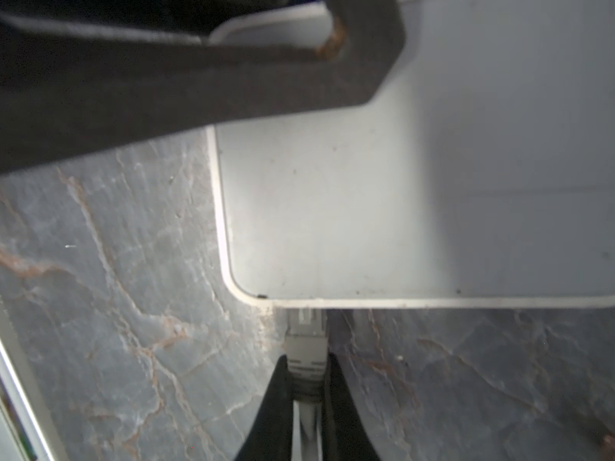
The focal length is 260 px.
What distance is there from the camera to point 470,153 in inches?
2.58

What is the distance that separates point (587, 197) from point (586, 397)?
69 millimetres

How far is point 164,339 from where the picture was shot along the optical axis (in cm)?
10.8

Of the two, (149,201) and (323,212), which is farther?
(149,201)

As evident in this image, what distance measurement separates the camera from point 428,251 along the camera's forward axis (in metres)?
0.07

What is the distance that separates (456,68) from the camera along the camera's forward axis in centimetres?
6.3

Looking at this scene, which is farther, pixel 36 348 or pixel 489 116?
pixel 36 348

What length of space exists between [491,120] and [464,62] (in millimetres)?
15

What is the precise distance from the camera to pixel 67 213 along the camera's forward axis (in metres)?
0.10

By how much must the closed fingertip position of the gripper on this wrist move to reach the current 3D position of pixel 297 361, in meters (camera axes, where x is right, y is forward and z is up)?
(-0.001, -0.011, 0.008)

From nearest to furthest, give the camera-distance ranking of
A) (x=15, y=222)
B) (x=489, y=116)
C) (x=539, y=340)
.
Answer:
(x=489, y=116) < (x=539, y=340) < (x=15, y=222)

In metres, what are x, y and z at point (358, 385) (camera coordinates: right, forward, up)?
(0.019, 0.099, -0.054)

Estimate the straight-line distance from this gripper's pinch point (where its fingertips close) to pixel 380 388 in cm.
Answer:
3.0

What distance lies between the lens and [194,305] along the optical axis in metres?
0.10

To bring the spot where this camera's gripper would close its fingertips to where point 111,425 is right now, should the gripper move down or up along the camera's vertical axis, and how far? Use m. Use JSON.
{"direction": "down", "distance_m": 0.037}

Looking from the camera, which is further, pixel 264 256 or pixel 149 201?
pixel 149 201

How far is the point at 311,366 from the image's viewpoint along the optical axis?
8.2cm

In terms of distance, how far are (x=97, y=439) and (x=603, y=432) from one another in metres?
0.20

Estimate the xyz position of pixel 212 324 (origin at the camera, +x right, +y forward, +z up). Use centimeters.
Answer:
(-3.8, 10.4, -3.5)

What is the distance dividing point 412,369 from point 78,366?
0.14 m

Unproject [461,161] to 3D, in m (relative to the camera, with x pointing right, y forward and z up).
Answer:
(0.039, 0.066, 0.017)

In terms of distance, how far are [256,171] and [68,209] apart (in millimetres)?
90

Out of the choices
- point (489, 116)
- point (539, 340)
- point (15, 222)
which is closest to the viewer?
point (489, 116)

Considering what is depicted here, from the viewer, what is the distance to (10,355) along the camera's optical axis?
12.4cm

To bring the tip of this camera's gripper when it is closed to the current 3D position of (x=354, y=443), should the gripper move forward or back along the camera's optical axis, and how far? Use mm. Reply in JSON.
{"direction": "back", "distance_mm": 38}

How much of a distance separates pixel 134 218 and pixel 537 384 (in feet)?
0.51

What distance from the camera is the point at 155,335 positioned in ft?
0.36
